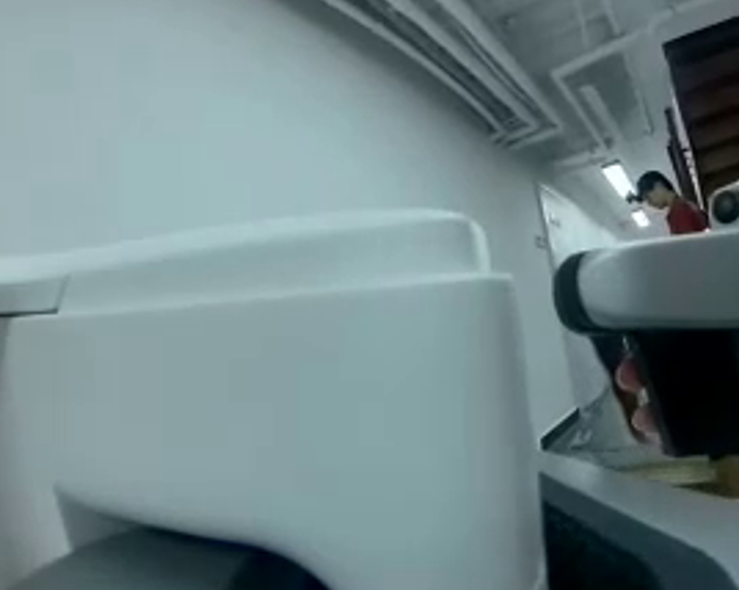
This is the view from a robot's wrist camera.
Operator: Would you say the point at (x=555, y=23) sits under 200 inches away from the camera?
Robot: yes
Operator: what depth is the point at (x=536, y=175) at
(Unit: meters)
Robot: That's 3.208 meters.
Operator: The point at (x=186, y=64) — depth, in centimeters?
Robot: Roughly 115.3 centimeters from the viewpoint.
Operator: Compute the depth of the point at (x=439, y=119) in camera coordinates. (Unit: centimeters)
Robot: It's 220.0 centimeters away.
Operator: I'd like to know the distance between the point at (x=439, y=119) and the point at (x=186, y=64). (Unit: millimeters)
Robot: Around 1447 millimeters.
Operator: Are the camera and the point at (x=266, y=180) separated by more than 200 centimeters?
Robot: no
